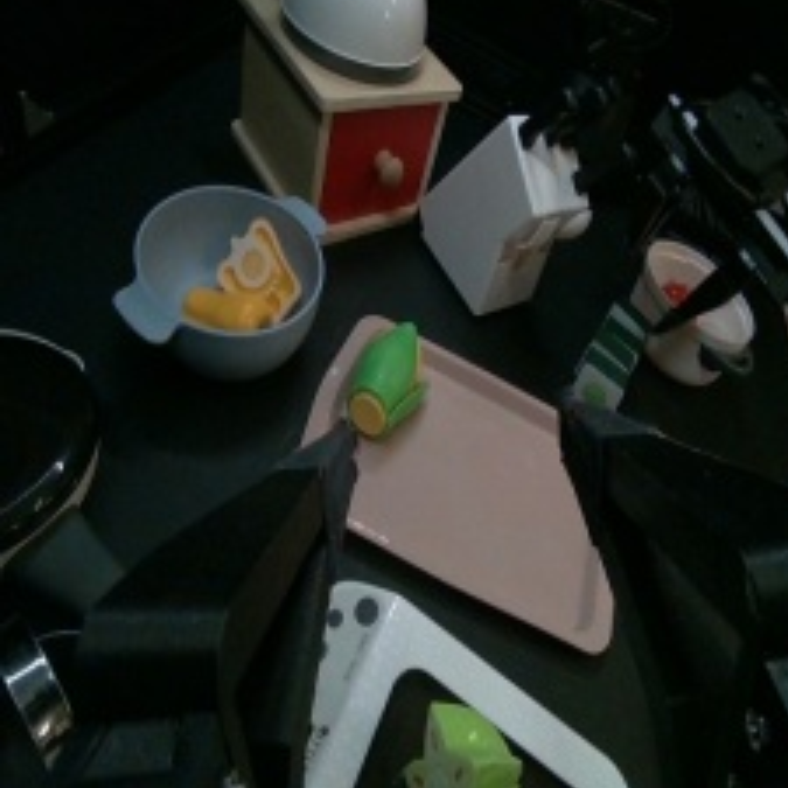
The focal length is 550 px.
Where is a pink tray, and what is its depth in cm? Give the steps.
Location: (474, 492)
Endpoints: (462, 585), (550, 410)
Span in the image = sqrt((550 - 462)**2 + (585 - 410)**2) = 196 px
Real span ~ 15.7 cm
Distance from the camera = focal length * real span / span in the image = 550 * 15.7 / 196 = 44.1 cm
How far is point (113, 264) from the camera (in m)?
0.440
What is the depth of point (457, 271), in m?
0.545
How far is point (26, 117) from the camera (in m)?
0.479
